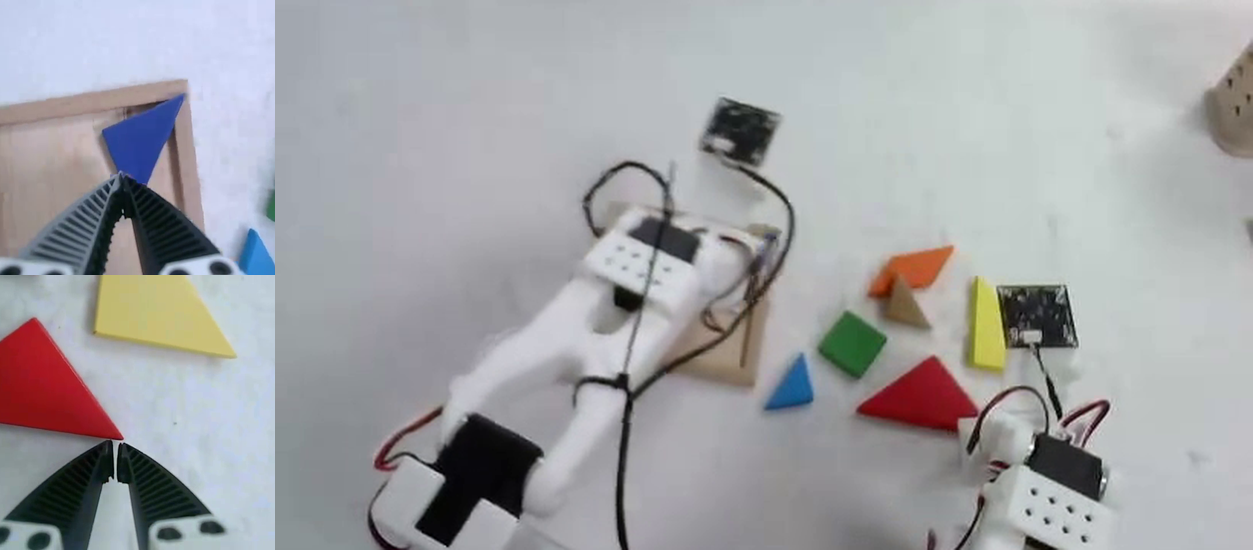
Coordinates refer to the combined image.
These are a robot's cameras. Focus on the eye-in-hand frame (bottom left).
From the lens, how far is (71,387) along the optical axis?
0.385 feet

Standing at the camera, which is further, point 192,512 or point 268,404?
point 268,404

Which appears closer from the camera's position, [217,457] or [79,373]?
[79,373]

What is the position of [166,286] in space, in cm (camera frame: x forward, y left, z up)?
(11.7, -1.3, 5.6)

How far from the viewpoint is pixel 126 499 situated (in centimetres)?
14.3

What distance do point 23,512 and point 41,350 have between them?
0.07 metres

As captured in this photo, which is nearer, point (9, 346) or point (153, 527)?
point (153, 527)

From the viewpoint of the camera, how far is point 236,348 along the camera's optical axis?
0.462 ft

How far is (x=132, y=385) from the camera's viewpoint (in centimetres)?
13.3

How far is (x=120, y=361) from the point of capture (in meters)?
0.13

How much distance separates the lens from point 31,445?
0.419ft

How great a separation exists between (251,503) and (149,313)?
4.81 inches

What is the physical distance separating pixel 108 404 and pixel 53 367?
3.3 centimetres

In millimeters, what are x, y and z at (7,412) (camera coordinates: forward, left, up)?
(113, 58, 0)

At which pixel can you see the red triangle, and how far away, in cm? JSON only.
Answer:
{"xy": [23, 386], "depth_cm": 11.2}

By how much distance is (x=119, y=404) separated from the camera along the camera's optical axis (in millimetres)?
133

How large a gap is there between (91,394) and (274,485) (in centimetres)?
12.0

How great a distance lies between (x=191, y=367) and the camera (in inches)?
5.42
